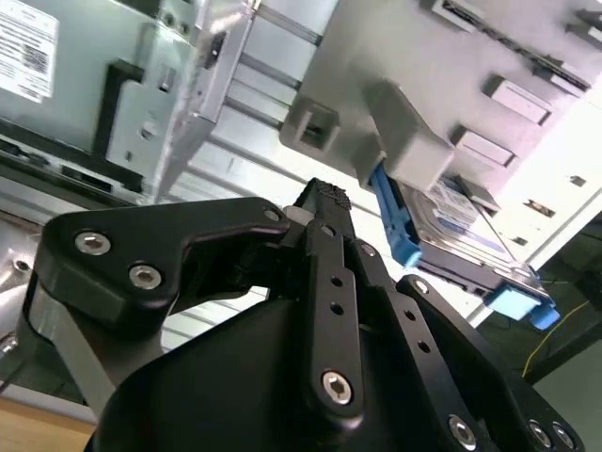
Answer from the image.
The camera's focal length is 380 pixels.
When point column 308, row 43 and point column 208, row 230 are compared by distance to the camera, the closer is point column 208, row 230.
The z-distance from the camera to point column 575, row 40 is 0.288 m.
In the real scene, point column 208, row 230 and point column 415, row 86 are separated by 0.278 m, point to point.
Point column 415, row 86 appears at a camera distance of 0.313 m.
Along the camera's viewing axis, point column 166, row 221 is 0.087 m out.
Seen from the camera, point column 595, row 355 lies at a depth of 1.588 m.
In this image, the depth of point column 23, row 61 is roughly 0.171 m.
